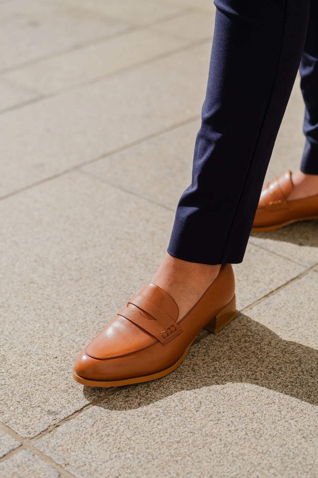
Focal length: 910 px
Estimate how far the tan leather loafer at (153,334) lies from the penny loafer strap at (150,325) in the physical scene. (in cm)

Around 1.1 cm.

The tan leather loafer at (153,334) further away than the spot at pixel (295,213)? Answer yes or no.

No.

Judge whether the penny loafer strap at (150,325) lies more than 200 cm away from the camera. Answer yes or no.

No.

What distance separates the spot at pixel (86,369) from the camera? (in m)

That's 1.054 m.

